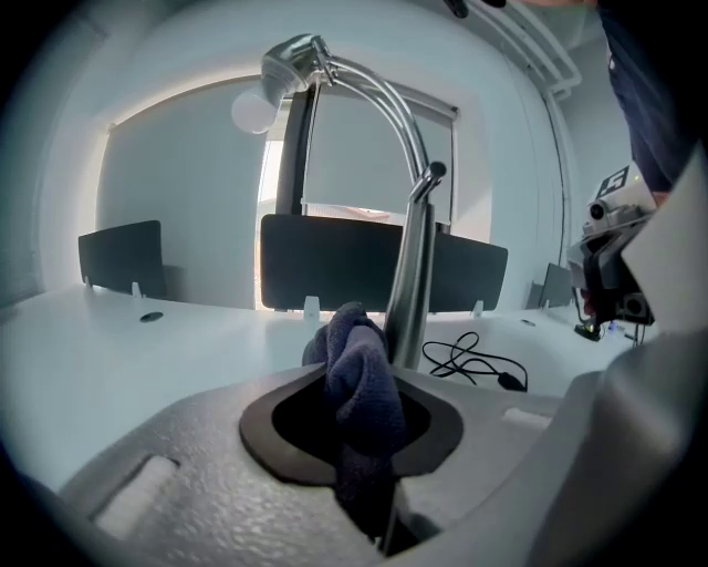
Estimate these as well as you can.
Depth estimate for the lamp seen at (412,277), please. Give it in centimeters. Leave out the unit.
11.5
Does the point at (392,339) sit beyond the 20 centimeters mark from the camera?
No
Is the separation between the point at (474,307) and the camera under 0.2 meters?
No
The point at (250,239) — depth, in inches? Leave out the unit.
20.7
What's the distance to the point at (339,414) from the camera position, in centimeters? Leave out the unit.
7.8
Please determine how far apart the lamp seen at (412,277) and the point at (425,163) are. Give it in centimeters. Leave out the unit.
8.0
